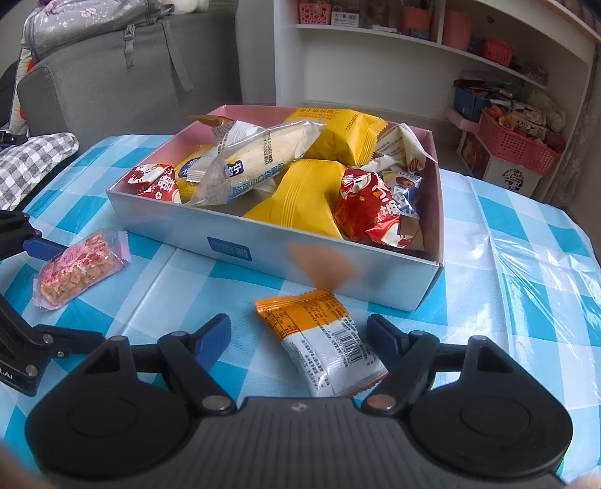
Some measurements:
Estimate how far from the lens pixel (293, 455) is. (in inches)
1.6 in

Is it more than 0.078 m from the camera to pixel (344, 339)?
yes

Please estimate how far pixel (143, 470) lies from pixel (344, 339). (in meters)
0.115 m

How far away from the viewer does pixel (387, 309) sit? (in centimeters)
16.6 cm

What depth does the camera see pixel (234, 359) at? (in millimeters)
145 mm

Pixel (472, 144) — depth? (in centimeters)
86.5 cm

